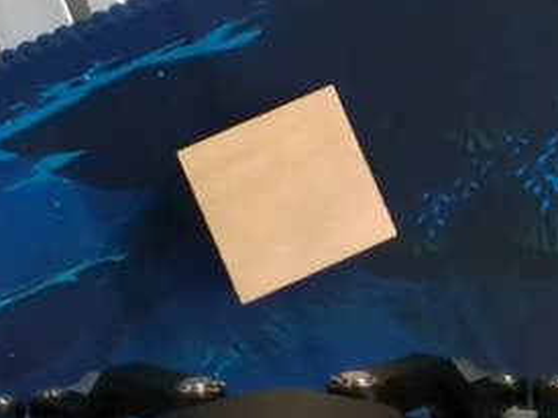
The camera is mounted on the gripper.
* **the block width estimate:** 6 centimeters
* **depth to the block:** 31 centimeters
